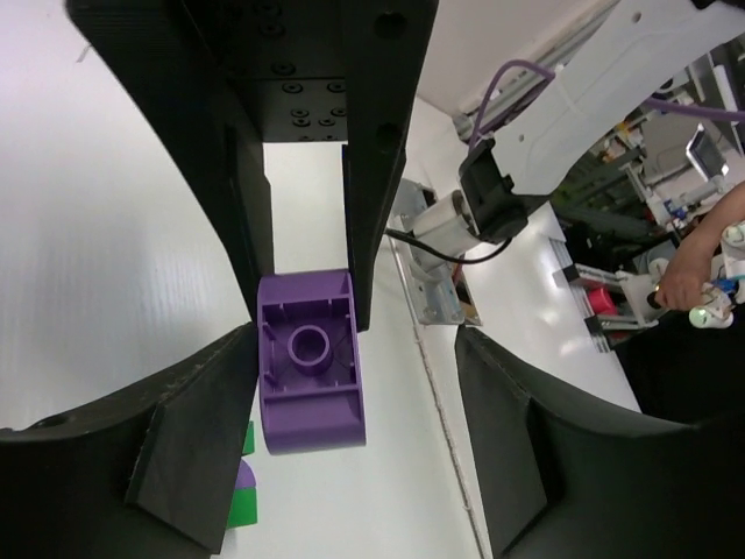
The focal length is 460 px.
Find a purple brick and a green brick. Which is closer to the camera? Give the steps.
Purple brick: pixel (309, 358), depth: about 15.6 cm
Green brick: pixel (245, 512), depth: about 25.3 cm
Depths: 15.6 < 25.3
Closer to the camera: purple brick
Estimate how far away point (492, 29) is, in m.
0.67
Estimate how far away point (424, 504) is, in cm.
39.1
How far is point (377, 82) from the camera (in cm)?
12.0
